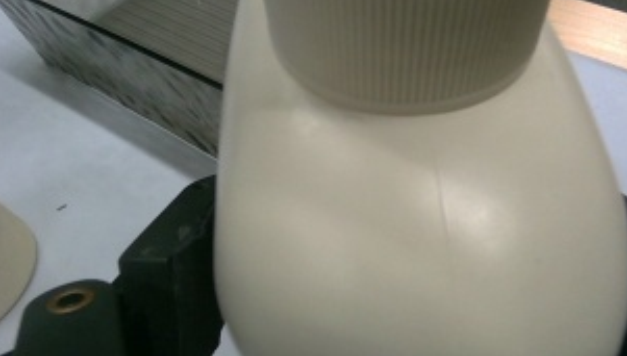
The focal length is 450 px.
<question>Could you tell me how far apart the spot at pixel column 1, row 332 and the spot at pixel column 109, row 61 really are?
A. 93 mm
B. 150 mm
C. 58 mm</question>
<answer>B</answer>
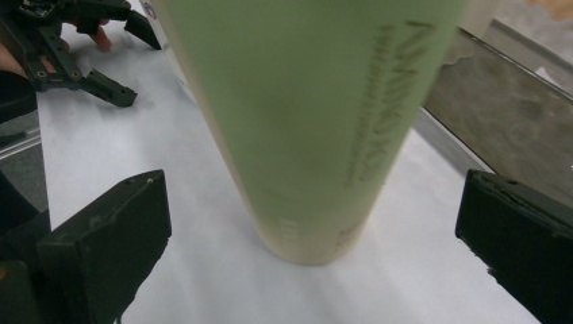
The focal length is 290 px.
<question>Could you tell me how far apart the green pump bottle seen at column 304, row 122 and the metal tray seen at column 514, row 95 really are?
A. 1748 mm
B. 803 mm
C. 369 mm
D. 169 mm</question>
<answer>D</answer>
